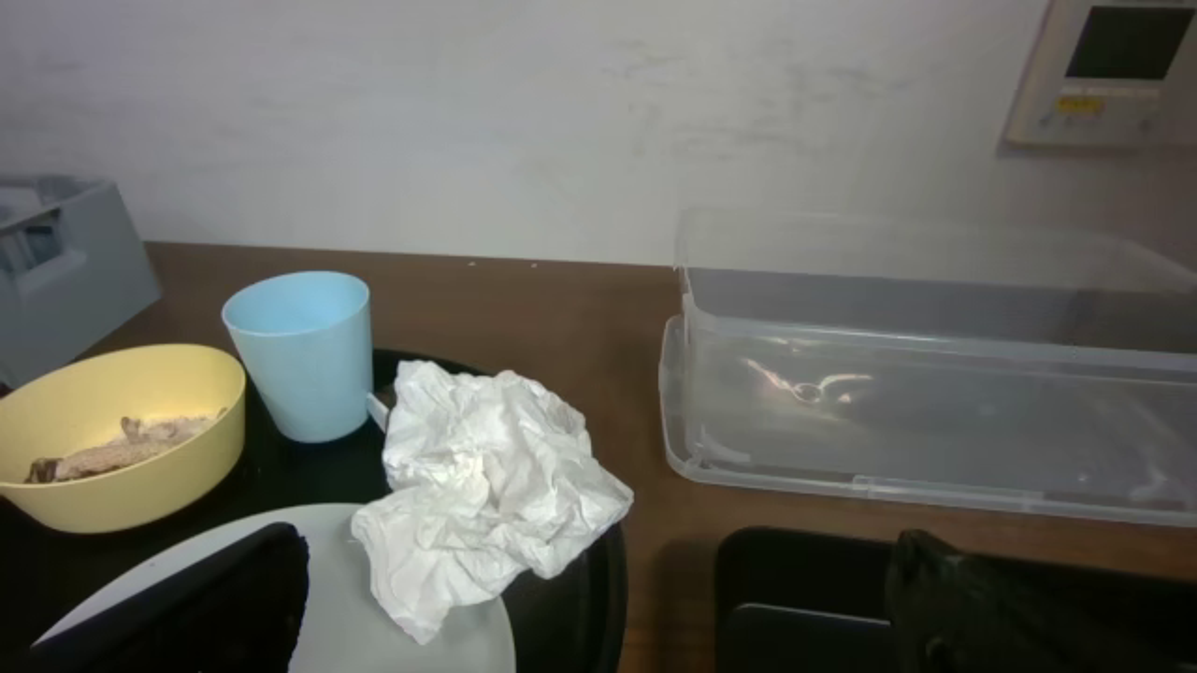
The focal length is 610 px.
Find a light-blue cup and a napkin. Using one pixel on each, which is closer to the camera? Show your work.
Light-blue cup: pixel (296, 316), depth ≈ 37.3 cm
Napkin: pixel (505, 501), depth ≈ 27.0 cm
Comparison: 27.0 < 37.3
Closer to the camera: napkin
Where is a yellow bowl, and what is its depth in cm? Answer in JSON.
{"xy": [156, 382], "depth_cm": 36.3}
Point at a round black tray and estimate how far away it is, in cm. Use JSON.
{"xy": [567, 608], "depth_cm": 26.6}
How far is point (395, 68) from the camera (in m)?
0.546
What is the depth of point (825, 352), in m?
0.299
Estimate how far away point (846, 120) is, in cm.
54.5
